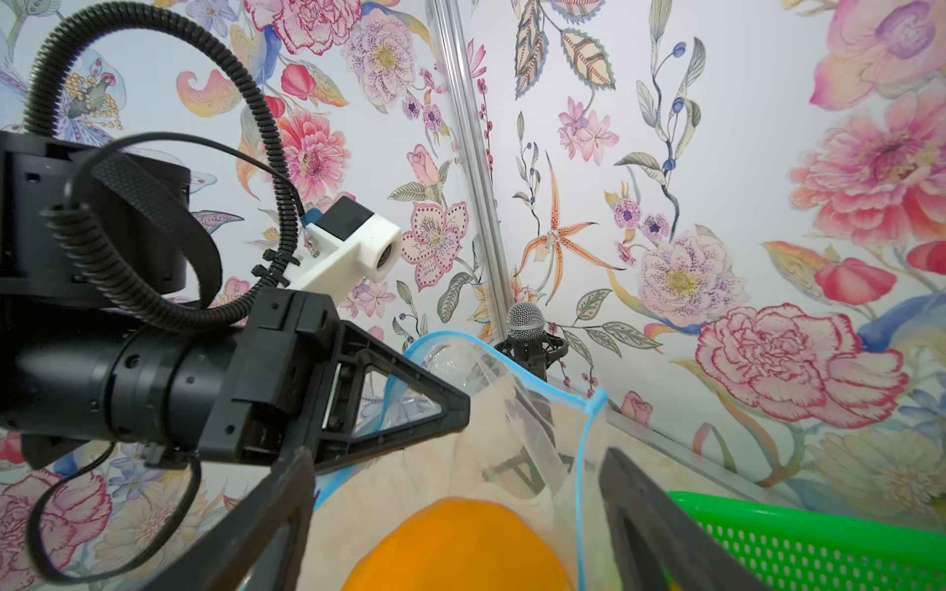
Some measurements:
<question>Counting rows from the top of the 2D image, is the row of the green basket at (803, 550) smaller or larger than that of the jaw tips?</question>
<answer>Larger.</answer>
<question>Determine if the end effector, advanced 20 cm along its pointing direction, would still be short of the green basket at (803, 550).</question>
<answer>No.</answer>
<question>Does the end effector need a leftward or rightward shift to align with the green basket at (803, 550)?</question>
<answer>Right.</answer>
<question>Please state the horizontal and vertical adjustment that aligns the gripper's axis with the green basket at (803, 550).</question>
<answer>Right by 26.8 cm; down by 20.5 cm.</answer>
